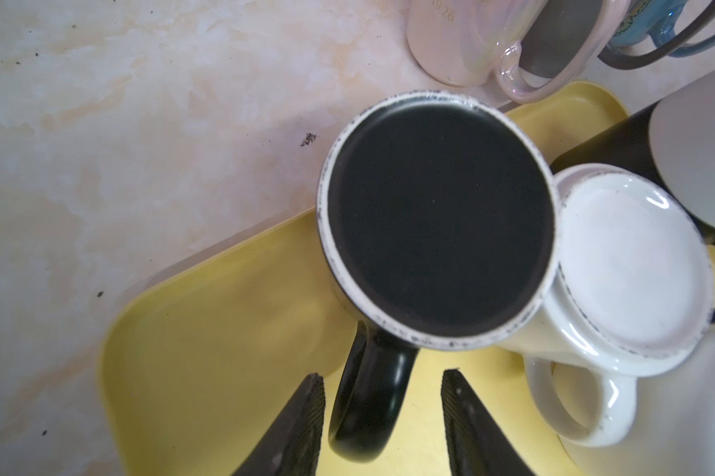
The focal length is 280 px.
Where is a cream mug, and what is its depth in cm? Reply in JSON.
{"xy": [621, 320], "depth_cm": 10.4}
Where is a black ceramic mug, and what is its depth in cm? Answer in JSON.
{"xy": [438, 200], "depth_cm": 8.7}
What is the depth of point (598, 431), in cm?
11.2
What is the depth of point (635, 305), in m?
0.11
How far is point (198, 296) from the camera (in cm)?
15.7
